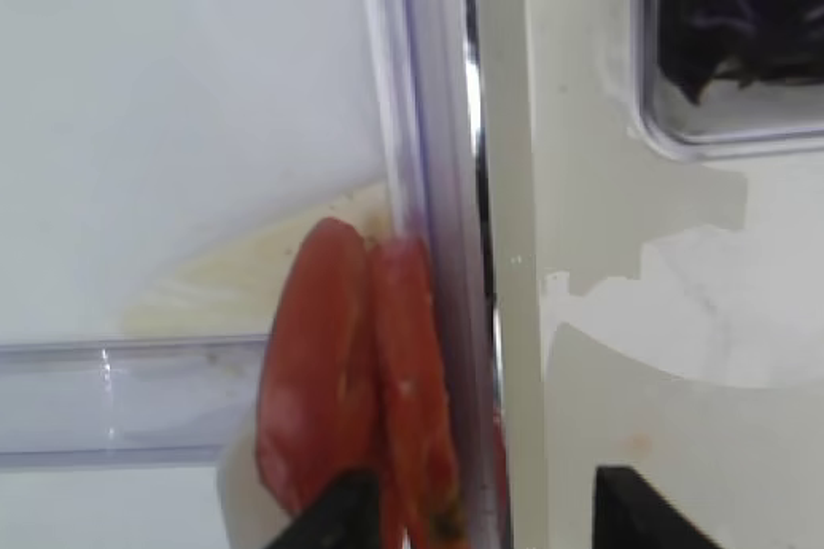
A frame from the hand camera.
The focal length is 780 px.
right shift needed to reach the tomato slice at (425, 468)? No.
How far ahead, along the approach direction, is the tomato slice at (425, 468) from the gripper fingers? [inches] Looking down the gripper's axis, the fingertips are behind the tomato slice at (425, 468) by 0.6 inches.
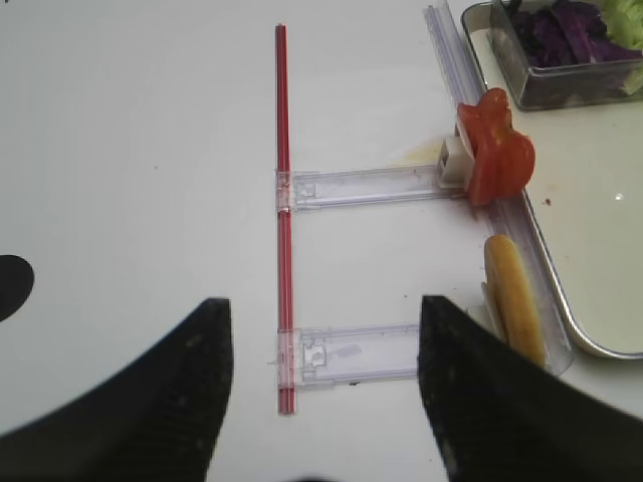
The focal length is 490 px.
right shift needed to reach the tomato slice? Yes.
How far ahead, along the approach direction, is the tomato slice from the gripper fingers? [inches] Looking down the gripper's axis, the fingertips are behind the tomato slice by 9.6 inches.
